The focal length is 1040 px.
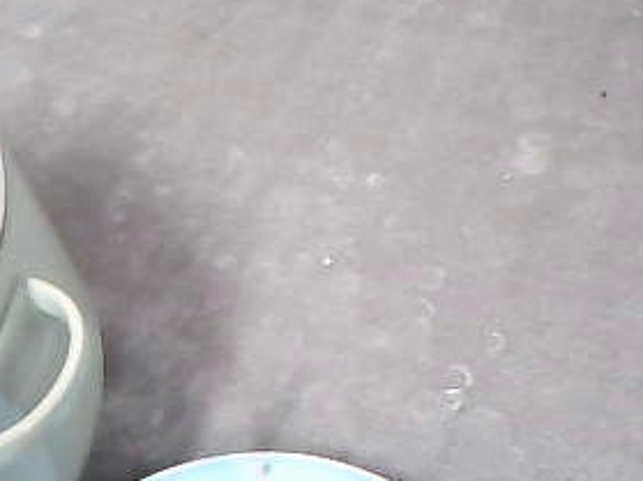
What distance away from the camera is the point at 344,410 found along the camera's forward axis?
0.432m

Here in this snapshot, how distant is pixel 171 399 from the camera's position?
0.445 metres

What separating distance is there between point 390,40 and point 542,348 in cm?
21.3

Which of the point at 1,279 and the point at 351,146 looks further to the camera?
the point at 351,146

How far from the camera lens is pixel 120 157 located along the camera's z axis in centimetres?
54.5

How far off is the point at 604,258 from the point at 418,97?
0.136 meters

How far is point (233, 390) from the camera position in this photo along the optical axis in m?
0.444

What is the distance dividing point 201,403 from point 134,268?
8.7 centimetres

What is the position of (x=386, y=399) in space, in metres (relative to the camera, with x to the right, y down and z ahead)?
(0.027, 0.067, 0.434)

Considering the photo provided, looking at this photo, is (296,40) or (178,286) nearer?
(178,286)

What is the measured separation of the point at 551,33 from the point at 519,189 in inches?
4.37

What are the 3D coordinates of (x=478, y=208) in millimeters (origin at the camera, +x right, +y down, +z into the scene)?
(73, -15, 495)

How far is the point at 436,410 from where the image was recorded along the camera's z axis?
0.428m

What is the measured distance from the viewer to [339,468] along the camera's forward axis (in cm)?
38.7

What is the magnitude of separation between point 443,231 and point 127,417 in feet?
0.554

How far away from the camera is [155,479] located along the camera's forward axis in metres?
0.393

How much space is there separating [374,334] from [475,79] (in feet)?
0.544

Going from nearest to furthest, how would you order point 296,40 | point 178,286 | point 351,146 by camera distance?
point 178,286 < point 351,146 < point 296,40

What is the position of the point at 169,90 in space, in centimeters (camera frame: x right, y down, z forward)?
(-8.3, -8.2, 57.4)

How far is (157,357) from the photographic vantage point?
0.459 m

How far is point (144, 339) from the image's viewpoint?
467mm

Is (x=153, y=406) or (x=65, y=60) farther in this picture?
(x=65, y=60)

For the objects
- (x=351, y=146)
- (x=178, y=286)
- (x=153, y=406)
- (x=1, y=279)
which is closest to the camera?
(x=1, y=279)
